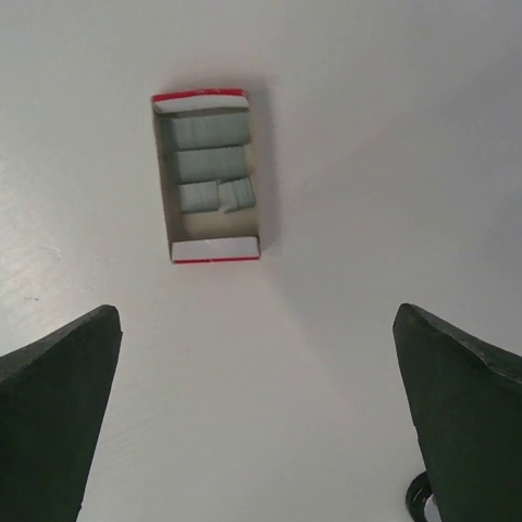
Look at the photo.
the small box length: 3 in
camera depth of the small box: 7 in
